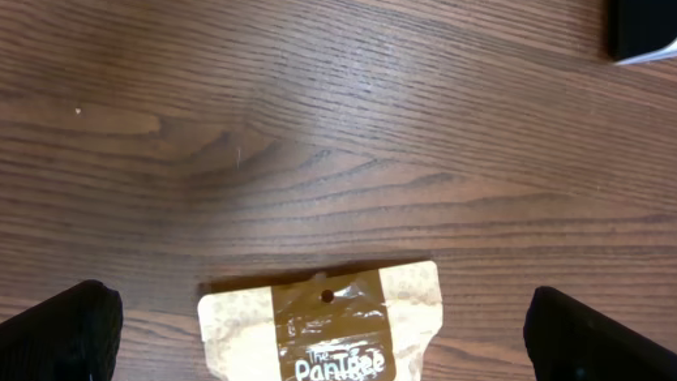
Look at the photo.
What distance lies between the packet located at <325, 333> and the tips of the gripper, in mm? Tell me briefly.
190 mm, roughly.
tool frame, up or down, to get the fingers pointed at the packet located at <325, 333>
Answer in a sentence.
Go down.
